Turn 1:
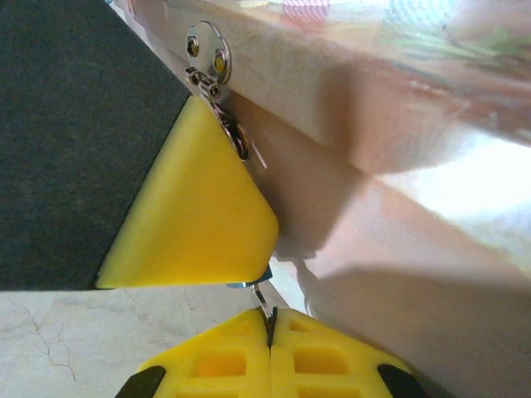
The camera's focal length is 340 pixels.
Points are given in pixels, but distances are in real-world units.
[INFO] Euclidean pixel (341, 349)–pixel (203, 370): 30 millimeters
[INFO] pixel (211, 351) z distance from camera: 71 millimeters
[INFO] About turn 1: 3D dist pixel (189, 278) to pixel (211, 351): 18 millimeters
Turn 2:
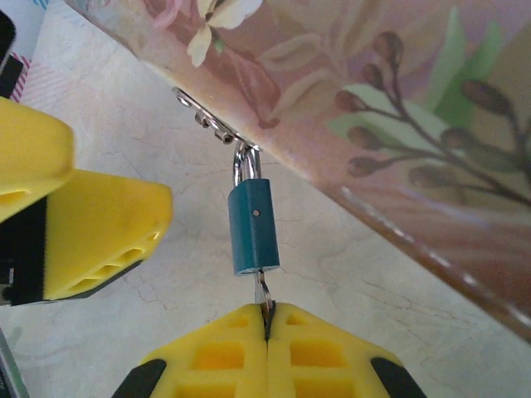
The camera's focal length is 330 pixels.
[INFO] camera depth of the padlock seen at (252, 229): 88 millimeters
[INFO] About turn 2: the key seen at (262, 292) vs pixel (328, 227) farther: pixel (328, 227)
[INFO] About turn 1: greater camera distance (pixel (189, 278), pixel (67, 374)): pixel (67, 374)
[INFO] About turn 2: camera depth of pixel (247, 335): 73 millimeters
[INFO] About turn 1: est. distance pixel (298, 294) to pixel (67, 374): 170 millimeters
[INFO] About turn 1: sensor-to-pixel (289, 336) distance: 75 millimeters
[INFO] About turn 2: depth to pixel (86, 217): 133 millimeters
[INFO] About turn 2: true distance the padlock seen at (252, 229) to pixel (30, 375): 336 millimeters
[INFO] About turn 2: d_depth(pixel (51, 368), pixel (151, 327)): 75 millimeters
